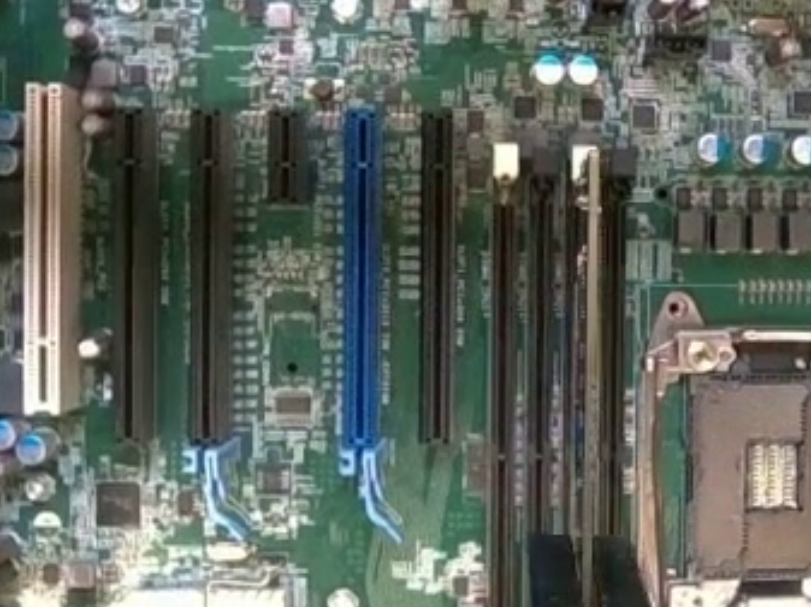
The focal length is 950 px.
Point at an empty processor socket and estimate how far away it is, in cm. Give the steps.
Location: (776, 461)
Edge pixels: (776, 381), (776, 579)
Size in the image = 579 − 381 = 198 px
True size ≈ 5.6 cm
Distance = focal length × true size ÷ size in the image = 950 × 5.6 ÷ 198 = 26.9 cm
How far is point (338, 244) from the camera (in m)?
0.263
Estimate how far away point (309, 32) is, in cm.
26.2
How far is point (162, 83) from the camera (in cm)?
25.9
